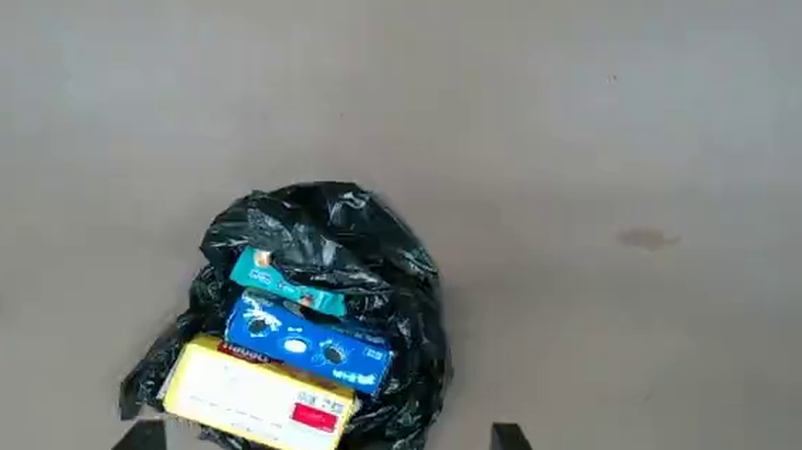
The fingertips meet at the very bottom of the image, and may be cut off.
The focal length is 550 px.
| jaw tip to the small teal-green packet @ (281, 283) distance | 16 inches |
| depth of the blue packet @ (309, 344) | 23 inches |
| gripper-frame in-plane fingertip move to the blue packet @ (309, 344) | 2 inches left, then 4 inches down |
